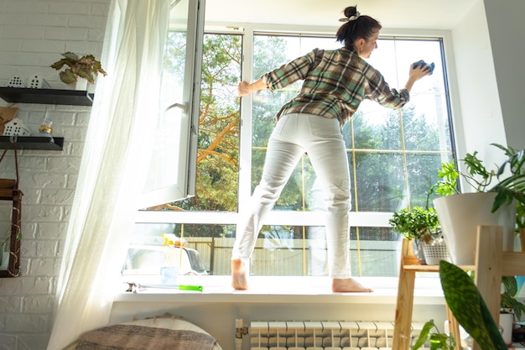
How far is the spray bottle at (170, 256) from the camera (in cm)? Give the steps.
Endpoints: (172, 234), (168, 285)
Real size ≈ 26.5 cm
Size in pixels = sqrt((172 - 168)^2 + (285 - 234)^2) = 51 px
Focal length ≈ 380 px
Depth = focal length * real size / size in pixels = 380 * 26.5 / 51 = 197.5 cm
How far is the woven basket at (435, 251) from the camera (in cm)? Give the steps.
Endpoints: (432, 240), (438, 264)
Real size ≈ 9.4 cm
Size in pixels = sqrt((438 - 432)^2 + (264 - 240)^2) = 25 px
Depth = focal length * real size / size in pixels = 380 * 9.4 / 25 = 142.9 cm
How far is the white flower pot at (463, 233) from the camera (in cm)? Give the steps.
Endpoints: (434, 207), (516, 207)
Real size ≈ 21.8 cm
Size in pixels = 516 - 434 = 82 px
Depth = focal length * real size / size in pixels = 380 * 21.8 / 82 = 101.0 cm
